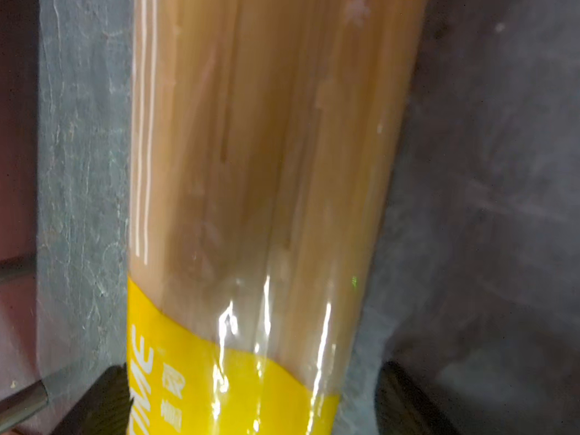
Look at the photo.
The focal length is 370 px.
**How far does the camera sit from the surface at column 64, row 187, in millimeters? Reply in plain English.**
Relative to the camera, the surface at column 64, row 187 sits at a depth of 208 millimeters.

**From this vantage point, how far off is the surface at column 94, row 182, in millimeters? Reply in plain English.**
The distance between the lens and the surface at column 94, row 182 is 184 millimeters.

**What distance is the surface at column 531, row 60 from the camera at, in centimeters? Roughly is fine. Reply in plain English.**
The z-distance from the camera to the surface at column 531, row 60 is 7 centimeters.

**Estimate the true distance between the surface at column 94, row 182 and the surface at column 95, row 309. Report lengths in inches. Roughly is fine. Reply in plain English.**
The vector from the surface at column 94, row 182 to the surface at column 95, row 309 has a length of 3 inches.

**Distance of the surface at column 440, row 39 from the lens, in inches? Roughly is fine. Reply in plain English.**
In this image, the depth of the surface at column 440, row 39 is roughly 3 inches.

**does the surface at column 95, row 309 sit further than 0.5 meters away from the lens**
no

